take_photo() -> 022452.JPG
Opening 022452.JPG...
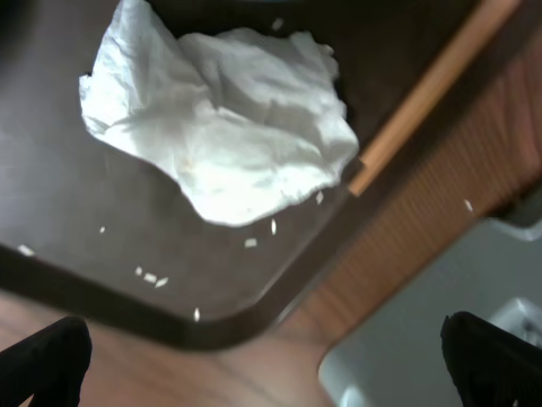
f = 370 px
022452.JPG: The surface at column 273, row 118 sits 17 cm from the camera.
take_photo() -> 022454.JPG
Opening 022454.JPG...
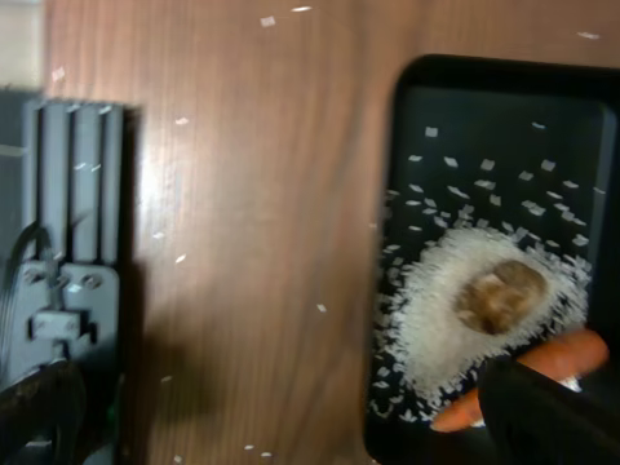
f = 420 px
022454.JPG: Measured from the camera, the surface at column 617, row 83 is 29 cm away.
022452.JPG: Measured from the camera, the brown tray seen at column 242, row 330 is 21 cm away.
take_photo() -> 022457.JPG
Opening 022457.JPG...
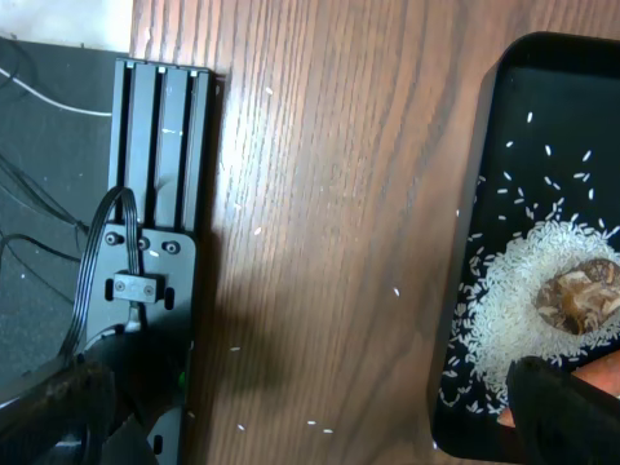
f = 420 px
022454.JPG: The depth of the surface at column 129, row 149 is 28 cm.
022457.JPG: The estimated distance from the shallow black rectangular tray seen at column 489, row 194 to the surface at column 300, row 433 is 23 cm.
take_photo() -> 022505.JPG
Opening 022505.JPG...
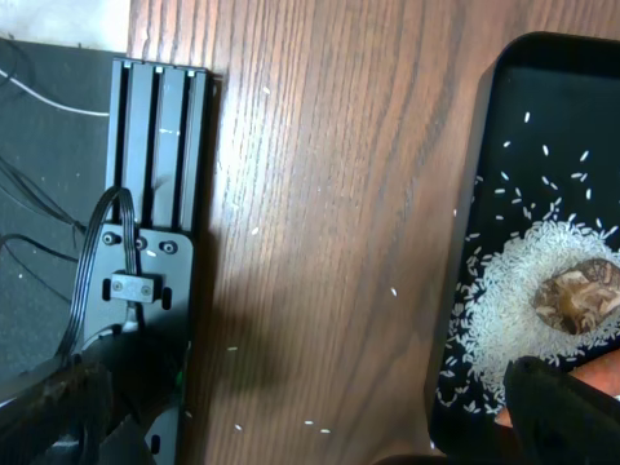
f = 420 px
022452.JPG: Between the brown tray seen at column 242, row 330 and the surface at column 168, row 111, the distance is 13 cm.
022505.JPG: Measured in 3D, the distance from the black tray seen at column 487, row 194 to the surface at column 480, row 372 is 13 cm.
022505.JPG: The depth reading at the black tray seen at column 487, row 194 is 29 cm.
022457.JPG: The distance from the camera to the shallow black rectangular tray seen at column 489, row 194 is 28 cm.
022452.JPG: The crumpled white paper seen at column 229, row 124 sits 15 cm from the camera.
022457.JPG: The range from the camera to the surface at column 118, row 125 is 26 cm.
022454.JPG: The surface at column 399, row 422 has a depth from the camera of 33 cm.
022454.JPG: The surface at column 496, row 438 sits 9 cm from the camera.
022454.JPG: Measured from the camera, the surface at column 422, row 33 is 29 cm away.
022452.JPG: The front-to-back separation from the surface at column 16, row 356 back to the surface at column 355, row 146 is 12 cm.
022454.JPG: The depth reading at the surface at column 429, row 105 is 30 cm.
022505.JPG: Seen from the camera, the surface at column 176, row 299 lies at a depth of 27 cm.
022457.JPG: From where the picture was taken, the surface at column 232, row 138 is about 28 cm away.
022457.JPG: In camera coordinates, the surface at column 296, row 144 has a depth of 28 cm.
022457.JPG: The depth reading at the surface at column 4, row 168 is 80 cm.
